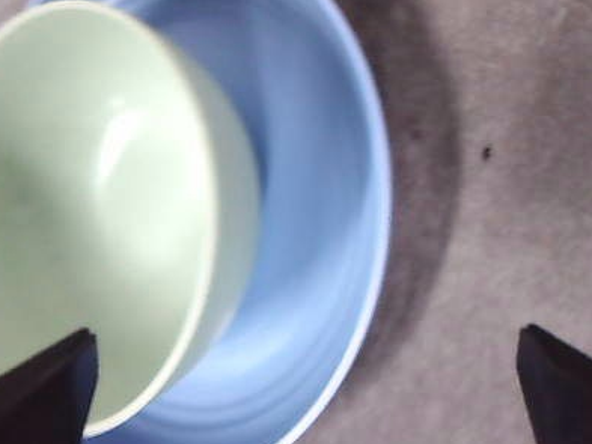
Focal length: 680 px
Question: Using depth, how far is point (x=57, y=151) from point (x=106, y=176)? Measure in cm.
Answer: 2.2

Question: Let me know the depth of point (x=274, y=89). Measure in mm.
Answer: 241

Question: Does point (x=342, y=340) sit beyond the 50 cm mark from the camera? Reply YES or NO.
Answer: NO

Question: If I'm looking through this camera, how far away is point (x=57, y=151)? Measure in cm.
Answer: 27.9

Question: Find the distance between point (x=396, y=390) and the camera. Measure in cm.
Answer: 22.4

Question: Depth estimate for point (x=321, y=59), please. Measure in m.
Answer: 0.224

